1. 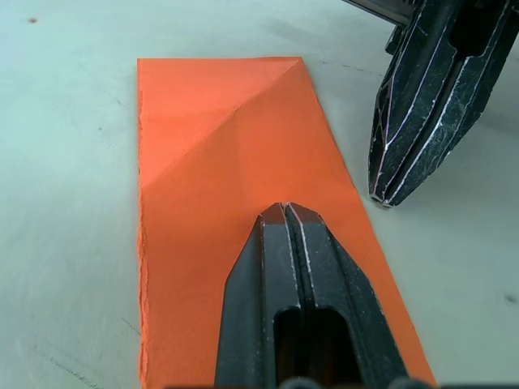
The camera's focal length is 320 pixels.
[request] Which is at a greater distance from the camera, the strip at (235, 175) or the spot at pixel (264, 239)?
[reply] The farther one is the strip at (235, 175).
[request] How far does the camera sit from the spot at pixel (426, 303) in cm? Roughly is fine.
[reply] 9 cm.
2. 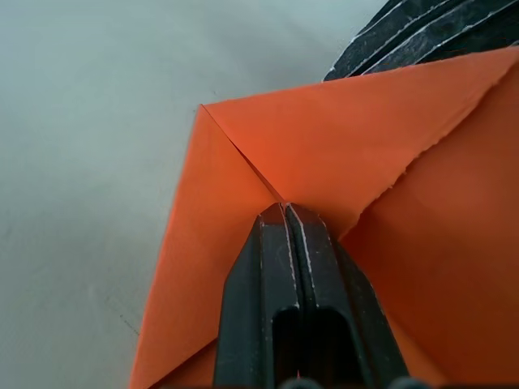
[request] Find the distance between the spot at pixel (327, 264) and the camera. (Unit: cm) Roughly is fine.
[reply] 6 cm.
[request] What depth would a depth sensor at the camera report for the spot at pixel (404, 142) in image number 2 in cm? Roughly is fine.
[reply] Maybe 8 cm.
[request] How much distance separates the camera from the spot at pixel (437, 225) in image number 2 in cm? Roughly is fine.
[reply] 8 cm from the camera.
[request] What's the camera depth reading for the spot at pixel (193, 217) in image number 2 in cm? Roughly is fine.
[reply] Approximately 9 cm.
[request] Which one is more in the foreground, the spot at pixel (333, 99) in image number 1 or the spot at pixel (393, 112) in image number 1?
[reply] Going with the spot at pixel (393, 112) in image number 1.
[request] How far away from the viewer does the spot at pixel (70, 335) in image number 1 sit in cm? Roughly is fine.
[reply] Maybe 9 cm.
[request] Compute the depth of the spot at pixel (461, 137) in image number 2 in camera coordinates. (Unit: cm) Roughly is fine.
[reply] Roughly 7 cm.
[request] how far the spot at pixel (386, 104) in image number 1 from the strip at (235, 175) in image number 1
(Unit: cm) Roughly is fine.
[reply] That's roughly 5 cm.
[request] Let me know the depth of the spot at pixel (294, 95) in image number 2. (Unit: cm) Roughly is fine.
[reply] That's 10 cm.
